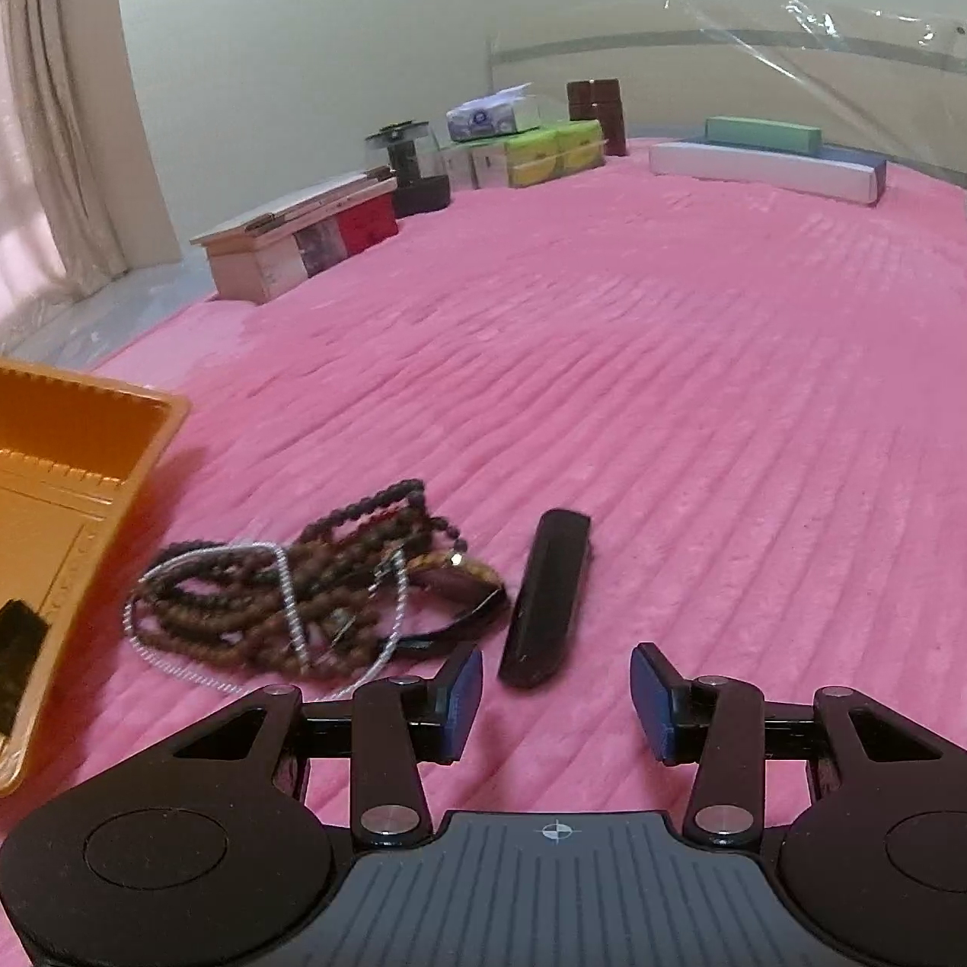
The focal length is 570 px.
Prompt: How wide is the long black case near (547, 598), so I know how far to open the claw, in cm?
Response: 2 centimetres

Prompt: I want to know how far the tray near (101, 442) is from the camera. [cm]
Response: 30 centimetres

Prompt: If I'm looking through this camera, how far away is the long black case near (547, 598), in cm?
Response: 20 centimetres

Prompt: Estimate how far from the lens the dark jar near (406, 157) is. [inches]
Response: 28 inches

